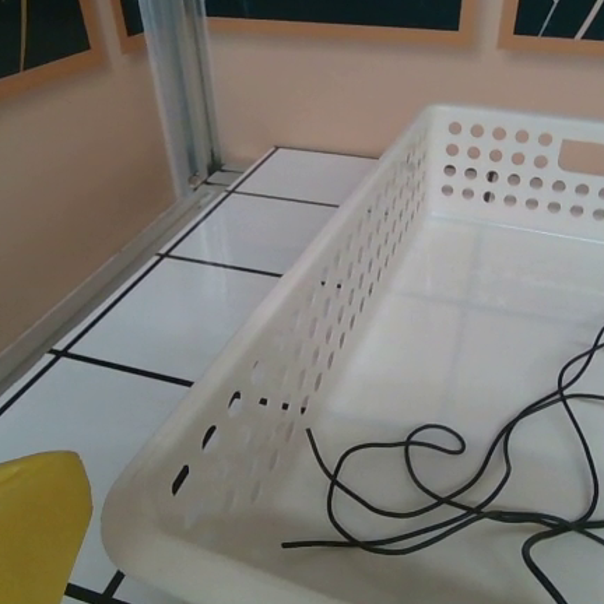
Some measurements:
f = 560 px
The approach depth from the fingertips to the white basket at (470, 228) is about 299 millimetres.
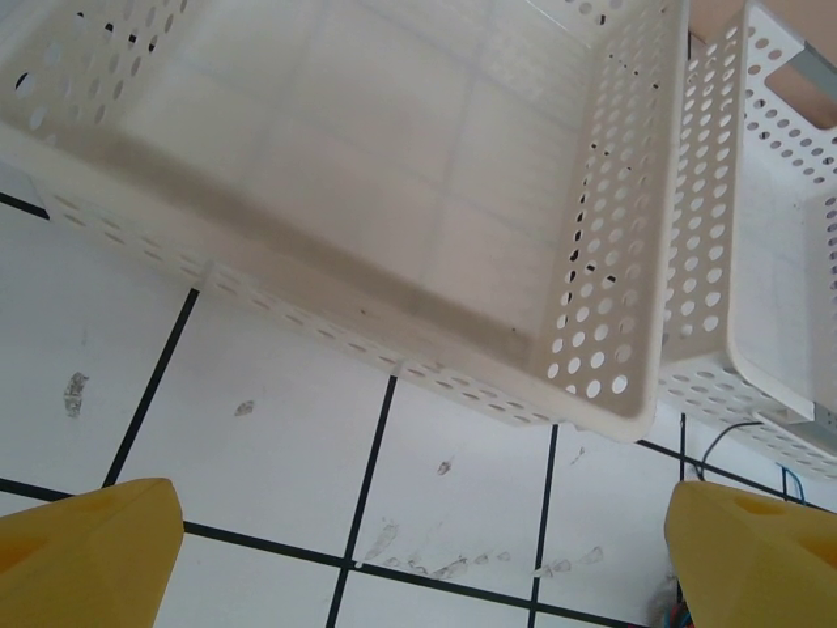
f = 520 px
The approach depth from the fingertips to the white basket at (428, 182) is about 228 millimetres.
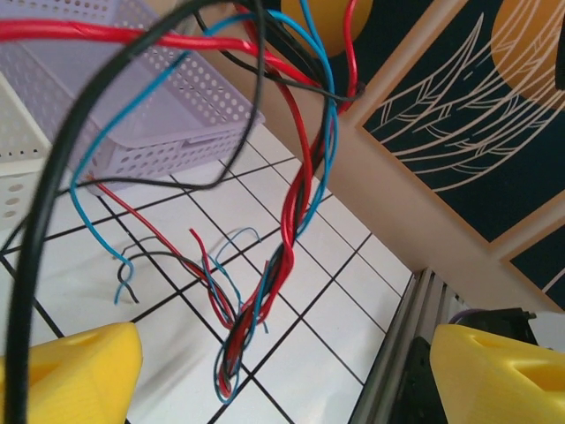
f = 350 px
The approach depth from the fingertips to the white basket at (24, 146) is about 188 millimetres.
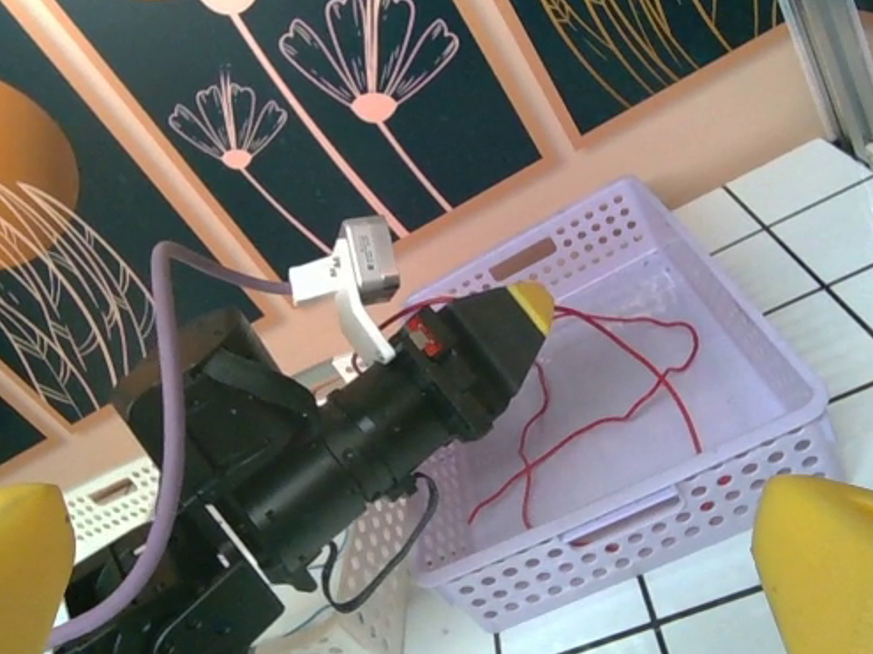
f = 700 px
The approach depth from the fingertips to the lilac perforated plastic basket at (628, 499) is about 213 millimetres.
